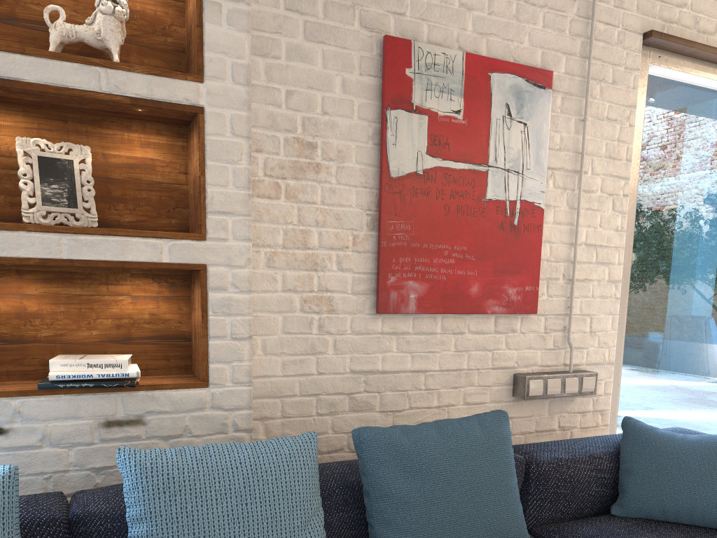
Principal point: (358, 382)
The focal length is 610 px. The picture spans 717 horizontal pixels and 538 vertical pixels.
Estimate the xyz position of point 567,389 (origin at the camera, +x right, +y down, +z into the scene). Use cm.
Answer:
(89, 3, 261)

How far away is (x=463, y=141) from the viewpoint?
228cm

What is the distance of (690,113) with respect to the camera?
2.92m

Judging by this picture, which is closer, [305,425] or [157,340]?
[157,340]

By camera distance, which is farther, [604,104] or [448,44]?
[604,104]

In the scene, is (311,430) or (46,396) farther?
(311,430)

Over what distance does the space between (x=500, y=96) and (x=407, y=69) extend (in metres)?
0.41

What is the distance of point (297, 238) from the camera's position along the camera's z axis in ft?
6.88

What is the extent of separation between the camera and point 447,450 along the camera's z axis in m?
1.79

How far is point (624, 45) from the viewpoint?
2.57 m

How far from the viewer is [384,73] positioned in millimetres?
2109

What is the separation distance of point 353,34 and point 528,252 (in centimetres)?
105

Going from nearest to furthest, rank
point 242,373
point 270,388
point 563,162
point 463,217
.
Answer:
point 242,373 < point 270,388 < point 463,217 < point 563,162

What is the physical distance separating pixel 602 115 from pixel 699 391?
5.15ft

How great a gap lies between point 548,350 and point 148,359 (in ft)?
5.41

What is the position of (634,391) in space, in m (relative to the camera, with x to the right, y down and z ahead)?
(1.38, 0.04, 3.04)

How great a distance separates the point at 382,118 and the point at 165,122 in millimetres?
739

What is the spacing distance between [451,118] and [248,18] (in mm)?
821

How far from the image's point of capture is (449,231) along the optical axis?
2308mm

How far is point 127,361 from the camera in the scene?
1744mm

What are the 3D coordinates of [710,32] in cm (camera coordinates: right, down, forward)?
(159, -159, 277)

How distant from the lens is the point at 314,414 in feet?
7.29

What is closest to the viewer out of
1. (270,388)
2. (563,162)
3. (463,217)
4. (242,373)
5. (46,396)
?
(46,396)
